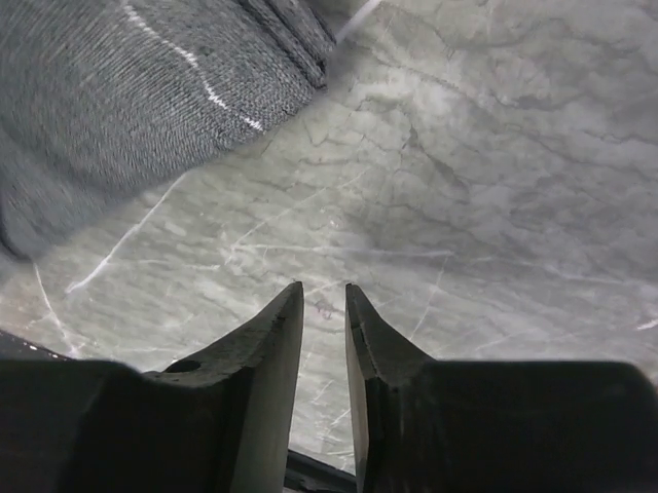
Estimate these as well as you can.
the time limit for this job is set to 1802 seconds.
**Question:** What is the distance between the camera and the spot at <214, 61>? Answer in centimeters.
**Answer:** 11.7 cm

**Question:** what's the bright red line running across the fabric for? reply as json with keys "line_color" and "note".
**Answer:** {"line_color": "white", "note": "the line on the fabric is white, not red, and the photo doesn't show what it's for"}

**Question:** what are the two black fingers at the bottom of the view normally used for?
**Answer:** gripping and picking things up

**Question:** Range to the cloth located at <123, 92>? Answer in centimeters.
**Answer:** 13.1 cm

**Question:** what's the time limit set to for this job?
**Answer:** 1802 seconds

**Question:** 20 cm — is the spot at <580, 152> closer than that to the camera? (Y/N)
**Answer:** Y

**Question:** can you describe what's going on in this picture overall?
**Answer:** a dark two-fingered gripper is pointing at a grey-green marbled surface with pale veins running through it. a piece of knitted-looking fabric sits in the upper left, and the space between the fingertips looks empty.

**Question:** Which object has the greater depth, the spot at <314, 103> or the spot at <535, 332>?
**Answer:** the spot at <535, 332>

